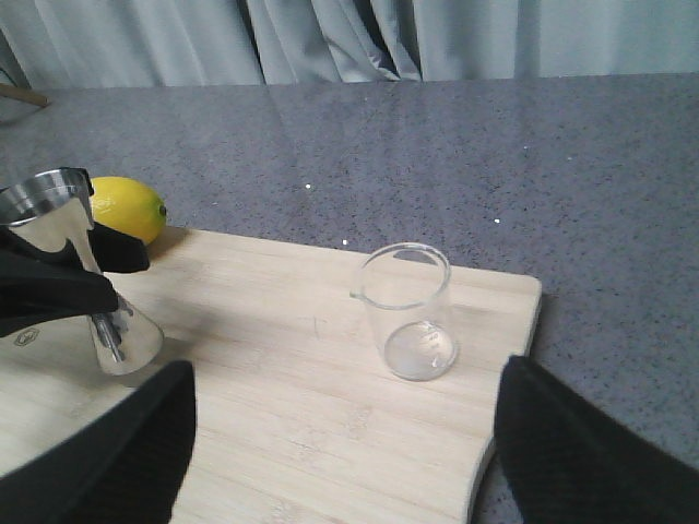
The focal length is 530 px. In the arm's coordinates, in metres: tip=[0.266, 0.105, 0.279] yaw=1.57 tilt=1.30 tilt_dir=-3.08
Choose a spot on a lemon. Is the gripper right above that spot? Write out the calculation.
Lemon: pixel (127, 206)
Where the gripper would land: below the image
Offset right in the image ≈ -0.190 m
Offset up in the image ≈ 0.276 m
Image right, in the arm's axes = (cos(yaw), sin(yaw)) = (cos(1.57), sin(1.57)) = (0.001, 1.000)
Image up, in the arm's axes = (-sin(yaw), cos(yaw)) = (-1.000, 0.001)
Move = offset right · image right + offset up · image up = -0.190 · (0.001, 1.000) + 0.276 · (-1.000, 0.001) = (-0.276, -0.190) m
Target = tip + move = (0.266, 0.105) + (-0.276, -0.190) = (-0.010, -0.085) m
Length of the move = √((-0.276)² + (-0.190)²) = 0.335 m
Lined up (within 0.02 m)? 0.335 ≥ 0.02, so no
